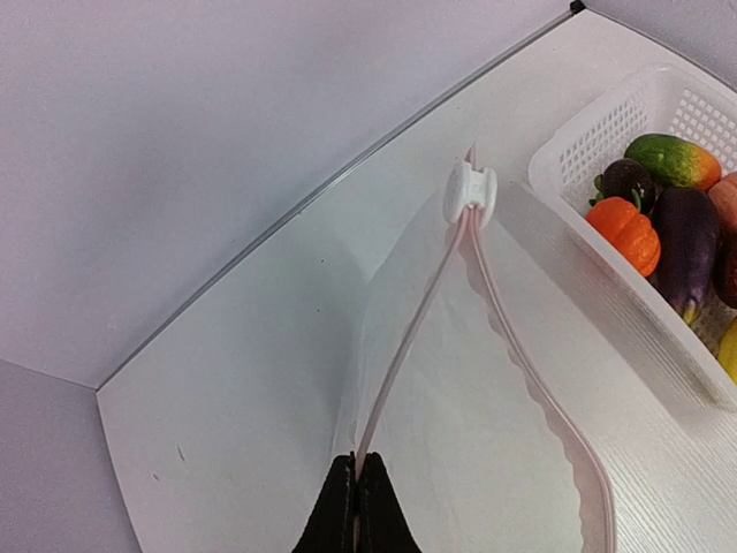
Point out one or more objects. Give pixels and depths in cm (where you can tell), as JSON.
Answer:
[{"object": "white slider", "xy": [471, 191]}, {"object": "zipper strip", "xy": [403, 347], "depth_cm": 40.0}]

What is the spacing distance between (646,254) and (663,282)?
0.037m

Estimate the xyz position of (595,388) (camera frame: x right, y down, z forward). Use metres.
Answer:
(0.227, 0.113, 0.314)

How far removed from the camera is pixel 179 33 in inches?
12.41

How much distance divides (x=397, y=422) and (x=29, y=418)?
52.8 centimetres

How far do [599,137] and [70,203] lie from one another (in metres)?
0.595

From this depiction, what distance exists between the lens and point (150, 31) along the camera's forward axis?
296 millimetres

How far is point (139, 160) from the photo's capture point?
0.387 m

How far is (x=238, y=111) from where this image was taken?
0.417m

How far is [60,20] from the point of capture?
0.772 feet

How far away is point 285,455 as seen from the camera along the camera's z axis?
39.8cm

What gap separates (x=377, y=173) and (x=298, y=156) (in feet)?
0.353

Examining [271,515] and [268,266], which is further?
[268,266]

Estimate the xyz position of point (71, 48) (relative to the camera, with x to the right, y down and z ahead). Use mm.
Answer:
(-271, -209, 261)

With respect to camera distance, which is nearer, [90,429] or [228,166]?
[228,166]

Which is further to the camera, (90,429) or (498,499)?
(90,429)

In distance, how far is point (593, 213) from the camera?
0.316 m

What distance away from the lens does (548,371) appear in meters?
0.337
